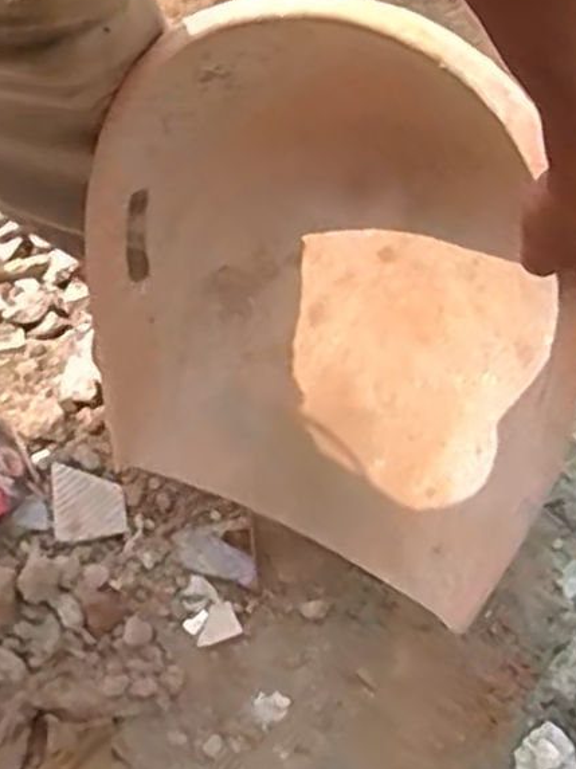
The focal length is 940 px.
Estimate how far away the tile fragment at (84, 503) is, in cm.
91.1
